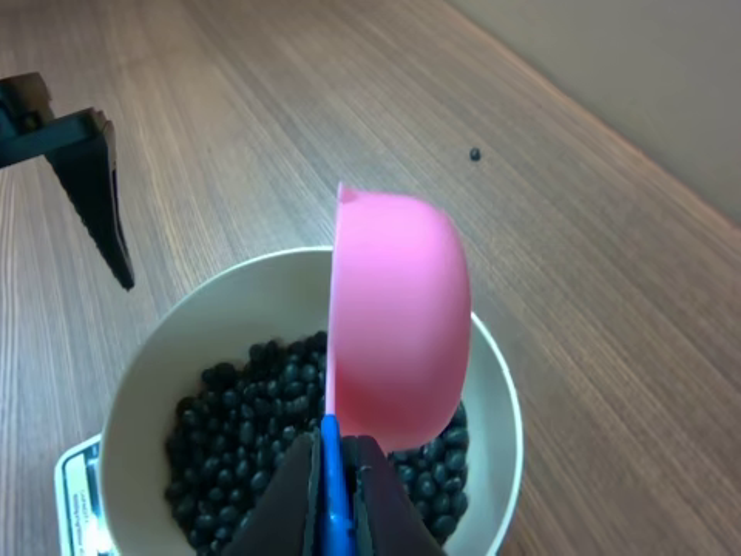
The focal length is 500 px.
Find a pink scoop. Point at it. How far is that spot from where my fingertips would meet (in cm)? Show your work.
Where the fingertips would meet: at (336, 460), depth ≈ 9.5 cm
Pink scoop: at (399, 303), depth ≈ 12.3 cm
Ahead = object depth - fingertip depth = 12.3 - 9.5 = 2.8 cm
Right of the fingertips ≈ 1.5 cm
Down from the fingertips ≈ -2.8 cm
Distance = √(ahead² + right² + down²) = √(2.8² + 1.5² + (-2.8)²) = 4.2 cm
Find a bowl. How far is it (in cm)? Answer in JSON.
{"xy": [261, 301], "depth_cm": 26.0}
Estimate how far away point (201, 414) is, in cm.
24.3
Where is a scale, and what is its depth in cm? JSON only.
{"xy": [84, 532], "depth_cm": 26.4}
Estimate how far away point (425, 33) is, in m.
0.53
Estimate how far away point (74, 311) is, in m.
0.37
